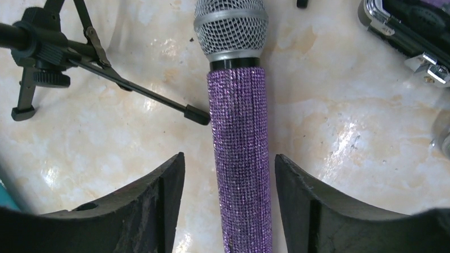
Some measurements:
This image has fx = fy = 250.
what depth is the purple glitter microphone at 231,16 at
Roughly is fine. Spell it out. fifteen centimetres
